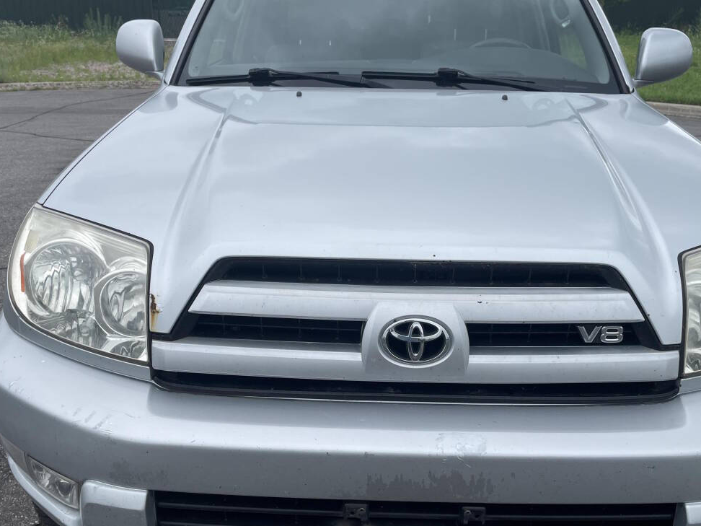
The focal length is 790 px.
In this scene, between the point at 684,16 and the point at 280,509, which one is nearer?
the point at 280,509

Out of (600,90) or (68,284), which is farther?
(600,90)

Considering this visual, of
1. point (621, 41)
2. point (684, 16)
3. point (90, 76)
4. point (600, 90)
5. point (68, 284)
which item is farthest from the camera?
point (684, 16)

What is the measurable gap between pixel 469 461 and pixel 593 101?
1.49 m

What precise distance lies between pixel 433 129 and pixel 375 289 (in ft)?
2.34

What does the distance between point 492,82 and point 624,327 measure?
1289 mm

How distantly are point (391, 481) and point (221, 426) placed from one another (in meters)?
0.35

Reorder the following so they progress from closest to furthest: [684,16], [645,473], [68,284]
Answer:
[645,473] → [68,284] → [684,16]

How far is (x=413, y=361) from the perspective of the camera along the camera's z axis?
156 centimetres

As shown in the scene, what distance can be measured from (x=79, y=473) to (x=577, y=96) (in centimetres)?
190

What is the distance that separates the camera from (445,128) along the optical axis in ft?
7.09

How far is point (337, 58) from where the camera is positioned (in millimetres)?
2815

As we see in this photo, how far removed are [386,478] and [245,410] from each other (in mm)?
311

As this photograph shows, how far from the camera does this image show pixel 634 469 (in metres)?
1.49

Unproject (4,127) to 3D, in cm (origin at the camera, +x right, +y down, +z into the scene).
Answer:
(-408, -160, 950)

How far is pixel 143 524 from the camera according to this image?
5.12 feet

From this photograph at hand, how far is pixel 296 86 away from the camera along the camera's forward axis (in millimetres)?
2654

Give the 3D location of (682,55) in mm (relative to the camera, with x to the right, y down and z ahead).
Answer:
(1253, -781, 2970)

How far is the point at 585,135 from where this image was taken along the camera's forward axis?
213 cm

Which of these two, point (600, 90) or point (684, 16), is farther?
point (684, 16)

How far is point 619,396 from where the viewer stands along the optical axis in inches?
63.3

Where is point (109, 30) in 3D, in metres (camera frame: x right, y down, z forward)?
(-7.42, -7.17, 24.78)

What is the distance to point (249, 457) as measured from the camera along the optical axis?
1513 mm
